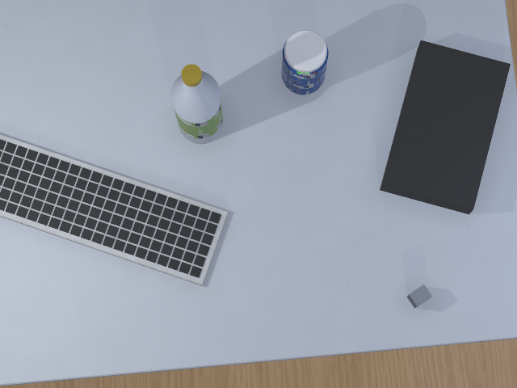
**How far away does the bottle at [197, 105] sit from the point where this was shot? Measure in metres.**
2.04 m

**Guess how far the jar at [304, 61] is from the lens. Measure in metres.**
2.12 m

**I want to know how far the keyboard at [108, 211] is from the camera. Measure in metres.**
2.22 m

**the depth at the block at [419, 296]? Measure in metres.**
2.17 m

**How long would a straight line from the jar at [304, 61] to the block at [419, 296] be? Measure in metres.**
0.42 m

